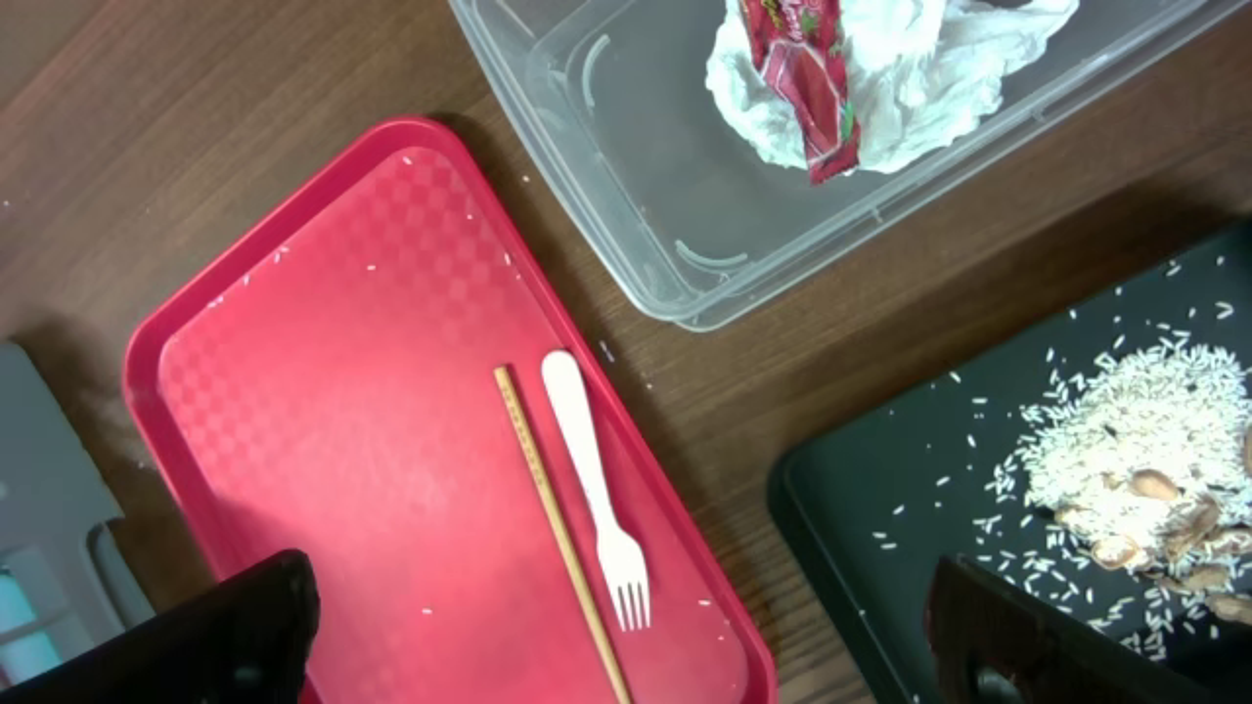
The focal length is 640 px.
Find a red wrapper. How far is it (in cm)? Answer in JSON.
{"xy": [814, 47], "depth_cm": 29.2}
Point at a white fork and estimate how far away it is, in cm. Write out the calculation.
Position in the image: (623, 568)
Endpoints: (557, 350), (642, 627)
Size in the image = sqrt((642 - 557)^2 + (627 - 350)^2) = 290 px
True size: about 16.5 cm
Depth = focal length * true size / size in the image = 640 * 16.5 / 290 = 36.4 cm
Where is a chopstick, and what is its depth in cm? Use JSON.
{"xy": [501, 370], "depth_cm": 37.3}
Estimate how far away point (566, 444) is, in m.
0.36
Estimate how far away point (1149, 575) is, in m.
0.30
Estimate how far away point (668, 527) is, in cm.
35.5
